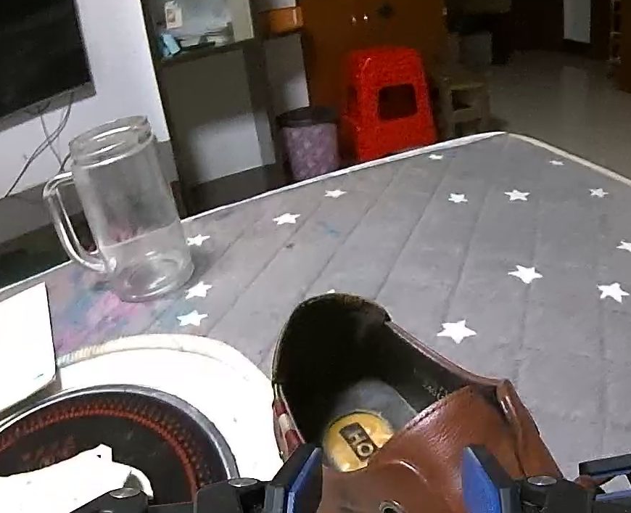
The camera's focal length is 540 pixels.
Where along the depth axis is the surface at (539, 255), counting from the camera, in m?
0.399 m
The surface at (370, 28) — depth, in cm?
228.7 cm
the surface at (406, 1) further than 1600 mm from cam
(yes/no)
yes
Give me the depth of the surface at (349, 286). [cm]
39.7 cm
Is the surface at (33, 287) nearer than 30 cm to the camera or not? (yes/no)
no
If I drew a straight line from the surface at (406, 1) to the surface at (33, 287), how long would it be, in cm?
228.9 cm
